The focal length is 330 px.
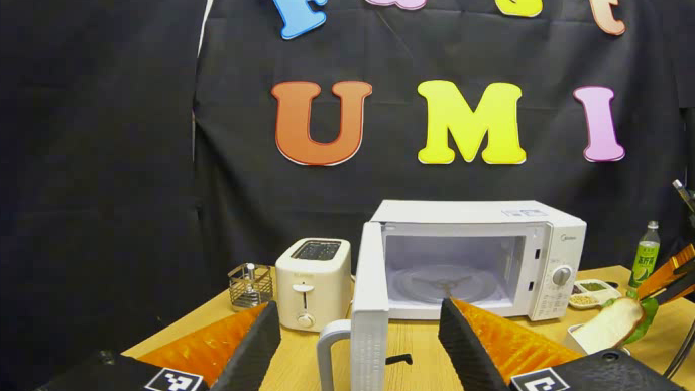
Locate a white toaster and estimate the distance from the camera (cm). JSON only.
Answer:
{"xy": [312, 282], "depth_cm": 51.7}

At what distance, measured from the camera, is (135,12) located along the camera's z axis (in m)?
0.628

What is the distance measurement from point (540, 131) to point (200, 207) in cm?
109.6

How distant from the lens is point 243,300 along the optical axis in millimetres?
592

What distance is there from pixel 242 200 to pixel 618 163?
1224mm

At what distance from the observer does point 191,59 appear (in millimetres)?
846

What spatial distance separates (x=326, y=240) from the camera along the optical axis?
0.691 meters

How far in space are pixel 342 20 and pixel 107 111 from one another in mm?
777

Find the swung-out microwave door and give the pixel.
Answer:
(369, 340)

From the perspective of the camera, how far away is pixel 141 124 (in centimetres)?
74.1

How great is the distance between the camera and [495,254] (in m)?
0.617

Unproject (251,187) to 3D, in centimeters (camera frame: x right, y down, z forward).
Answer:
(-29.2, -2.3, 95.4)

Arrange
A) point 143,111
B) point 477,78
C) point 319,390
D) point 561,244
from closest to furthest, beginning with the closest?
point 319,390 → point 561,244 → point 143,111 → point 477,78

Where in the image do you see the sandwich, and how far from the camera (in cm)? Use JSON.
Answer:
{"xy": [614, 321], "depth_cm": 34.2}

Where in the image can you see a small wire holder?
(244, 284)

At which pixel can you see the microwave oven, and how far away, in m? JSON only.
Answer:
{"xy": [478, 259], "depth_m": 0.630}

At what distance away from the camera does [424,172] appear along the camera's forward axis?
0.934 metres

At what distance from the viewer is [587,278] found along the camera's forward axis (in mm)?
668

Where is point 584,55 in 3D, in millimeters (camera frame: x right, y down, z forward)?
(782, -509, 758)

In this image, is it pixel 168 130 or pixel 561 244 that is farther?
pixel 168 130

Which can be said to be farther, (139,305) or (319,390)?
(139,305)

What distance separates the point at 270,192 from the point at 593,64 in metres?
1.166
